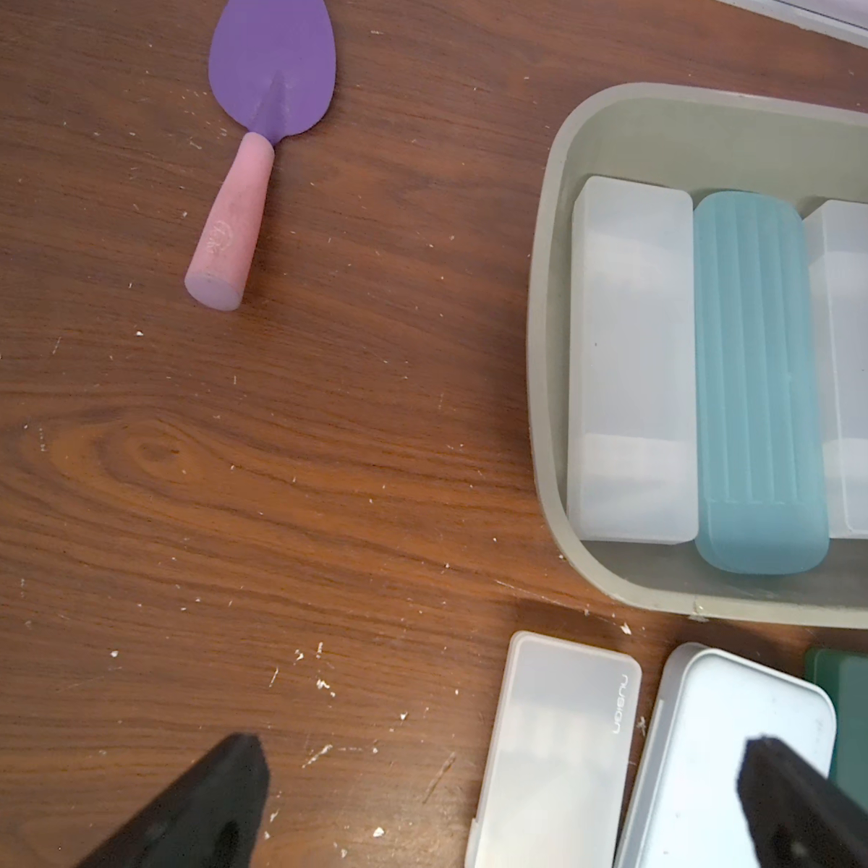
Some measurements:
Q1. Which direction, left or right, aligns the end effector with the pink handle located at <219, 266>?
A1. Left

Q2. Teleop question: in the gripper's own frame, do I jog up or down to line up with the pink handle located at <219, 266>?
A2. Up

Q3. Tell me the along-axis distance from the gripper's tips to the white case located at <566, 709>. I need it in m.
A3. 0.104 meters

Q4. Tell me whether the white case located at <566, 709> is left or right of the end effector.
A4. Right

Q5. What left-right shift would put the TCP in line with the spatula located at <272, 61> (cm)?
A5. 14.3 centimeters to the left

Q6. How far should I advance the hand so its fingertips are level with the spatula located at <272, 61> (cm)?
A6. 31.3 centimeters

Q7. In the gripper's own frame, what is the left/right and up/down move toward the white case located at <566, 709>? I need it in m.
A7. 0.033 meters to the right, 0.129 meters down

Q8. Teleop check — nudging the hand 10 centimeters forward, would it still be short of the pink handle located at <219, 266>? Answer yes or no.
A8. Yes

